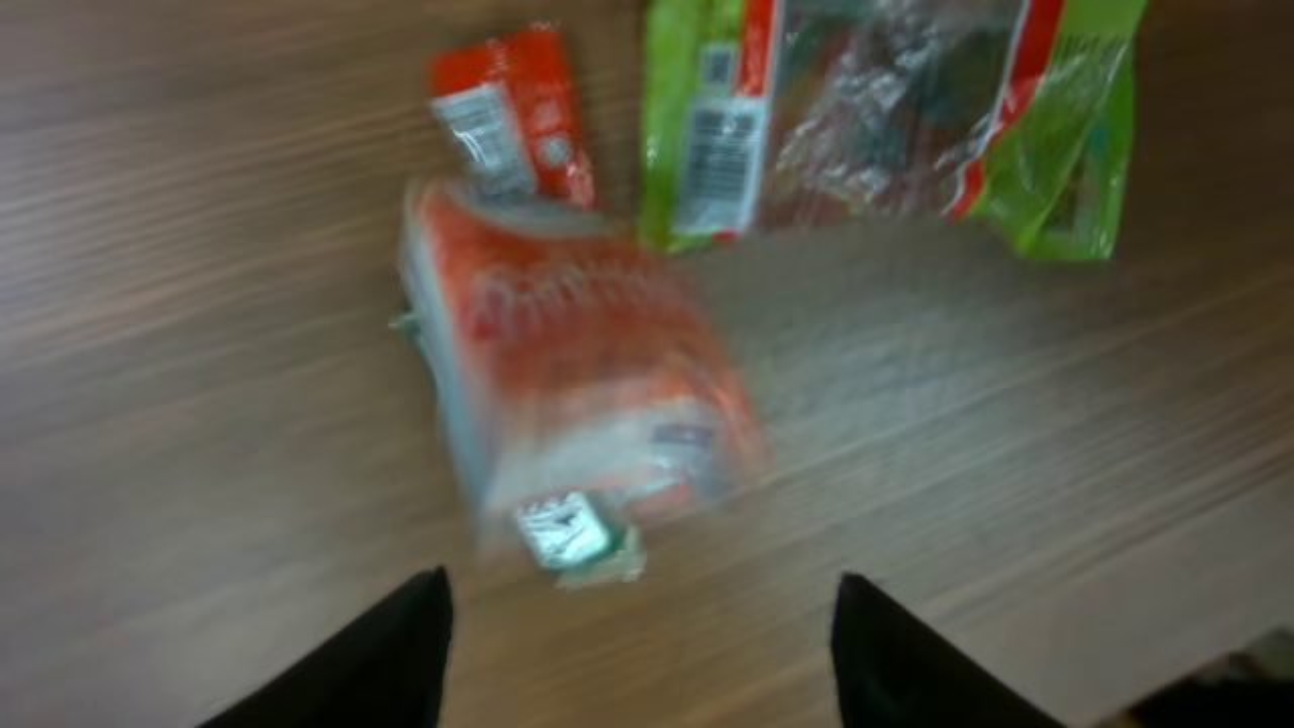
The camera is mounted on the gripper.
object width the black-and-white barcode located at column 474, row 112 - 1.6 cm
